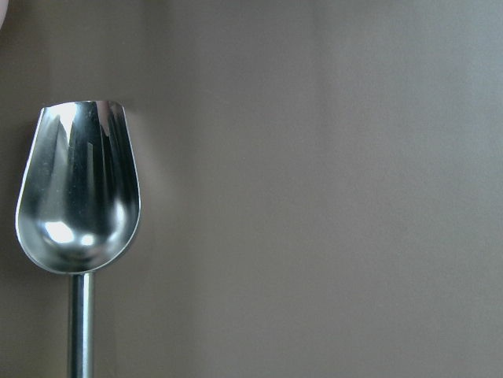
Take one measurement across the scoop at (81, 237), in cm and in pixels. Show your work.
Actual size ~ 8.7 cm
Endpoints: (15, 223), (127, 248)
Apparent size = sqrt((127 - 15)**2 + (248 - 223)**2) = 115 px
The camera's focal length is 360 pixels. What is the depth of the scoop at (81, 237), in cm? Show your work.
Depth = focal length * actual size / apparent size = 360 * 8.7 / 115 = 27.2 cm
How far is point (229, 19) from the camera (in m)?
0.32
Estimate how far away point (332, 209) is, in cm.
32.0
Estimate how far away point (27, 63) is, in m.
0.32
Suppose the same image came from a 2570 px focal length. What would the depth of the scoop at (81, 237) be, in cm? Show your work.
Depth = focal length * actual size / apparent size = 2570 * 8.7 / 115 = 194.4 cm
